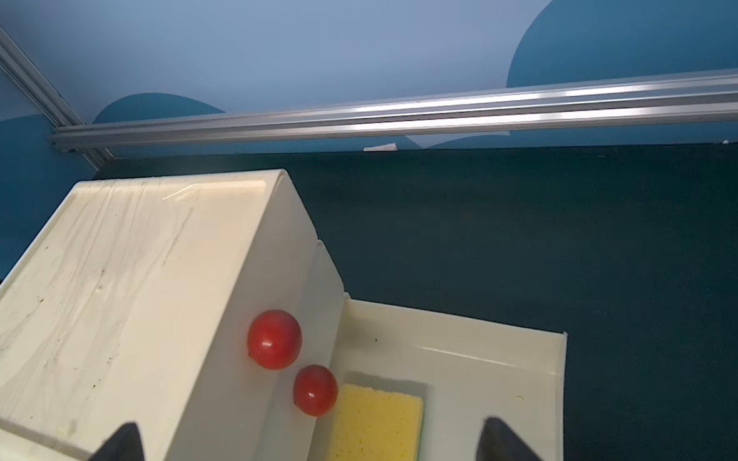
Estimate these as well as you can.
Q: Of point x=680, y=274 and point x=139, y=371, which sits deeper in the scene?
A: Point x=680, y=274
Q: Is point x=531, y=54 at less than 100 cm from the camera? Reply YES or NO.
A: YES
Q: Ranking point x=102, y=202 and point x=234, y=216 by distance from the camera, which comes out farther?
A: Point x=102, y=202
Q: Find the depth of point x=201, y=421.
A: About 20.0 cm
